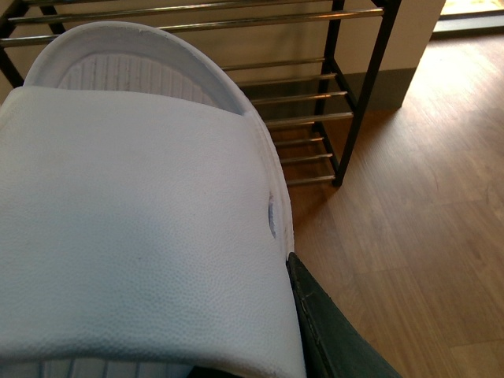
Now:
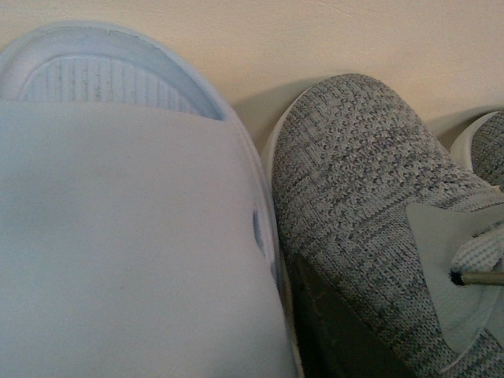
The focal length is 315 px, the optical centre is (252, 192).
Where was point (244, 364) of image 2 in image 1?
on the gripper
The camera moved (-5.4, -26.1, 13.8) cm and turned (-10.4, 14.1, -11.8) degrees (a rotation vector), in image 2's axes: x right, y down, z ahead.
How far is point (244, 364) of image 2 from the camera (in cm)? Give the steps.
Same point in image 1: it moves with the camera, so can't triangulate
Depth by eye ≈ 6.0 cm
